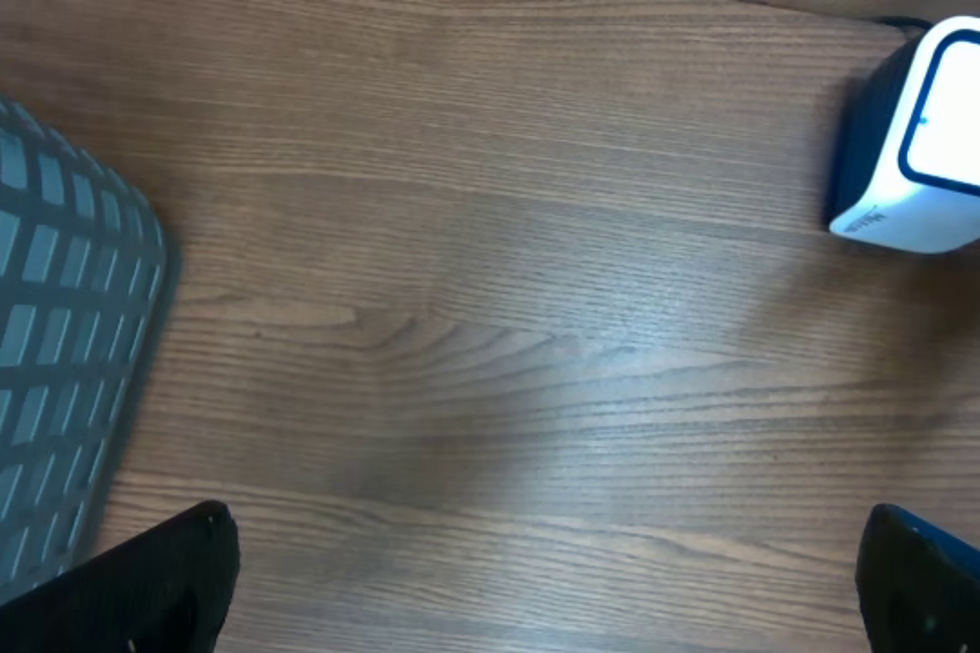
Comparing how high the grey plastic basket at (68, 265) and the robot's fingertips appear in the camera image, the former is higher.
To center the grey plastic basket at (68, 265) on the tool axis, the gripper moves 22.0 centimeters left and 2.0 centimeters down.
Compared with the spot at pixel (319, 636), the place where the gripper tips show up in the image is higher.
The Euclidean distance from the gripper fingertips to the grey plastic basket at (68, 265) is 28.8 centimeters.
